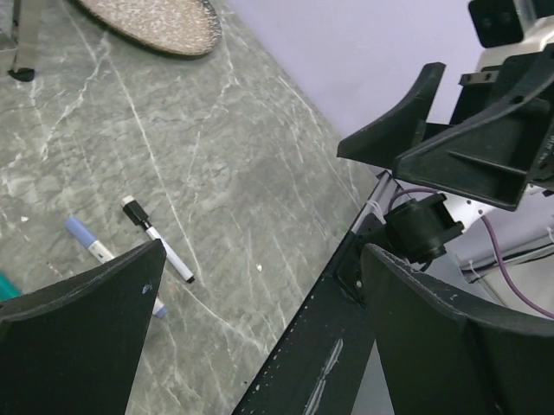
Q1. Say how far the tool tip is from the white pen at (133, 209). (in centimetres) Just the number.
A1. 24.0

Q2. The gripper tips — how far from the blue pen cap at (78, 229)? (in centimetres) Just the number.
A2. 23.1

